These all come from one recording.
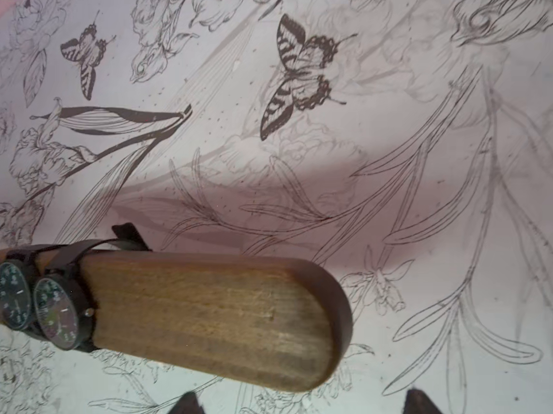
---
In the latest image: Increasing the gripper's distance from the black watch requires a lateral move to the right.
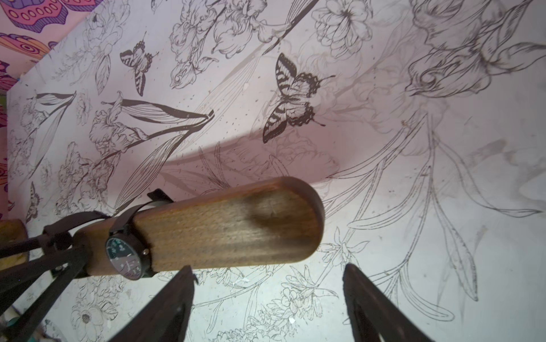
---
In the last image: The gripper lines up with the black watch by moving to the left.
